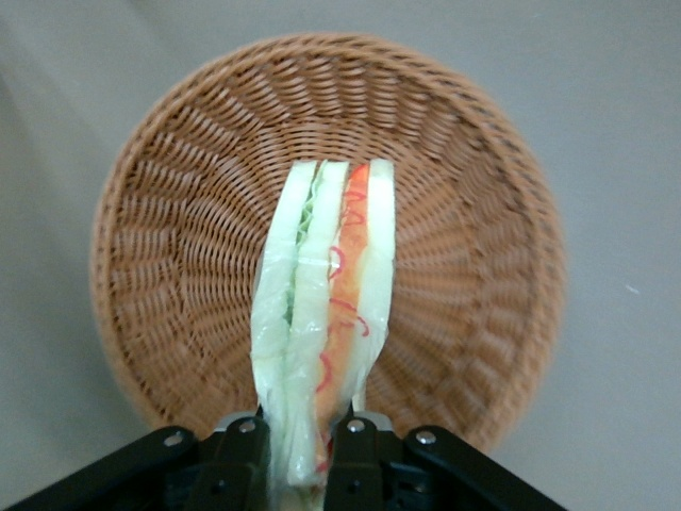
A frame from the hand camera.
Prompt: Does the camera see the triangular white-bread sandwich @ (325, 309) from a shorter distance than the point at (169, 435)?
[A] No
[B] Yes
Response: A

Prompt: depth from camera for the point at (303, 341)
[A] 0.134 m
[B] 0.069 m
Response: A

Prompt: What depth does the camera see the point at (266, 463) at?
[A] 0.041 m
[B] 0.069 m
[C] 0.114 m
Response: C

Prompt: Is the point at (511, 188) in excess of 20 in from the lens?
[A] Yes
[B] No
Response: B

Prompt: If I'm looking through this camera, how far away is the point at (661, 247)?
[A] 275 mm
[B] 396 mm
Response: A

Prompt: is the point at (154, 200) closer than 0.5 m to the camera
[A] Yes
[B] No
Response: A

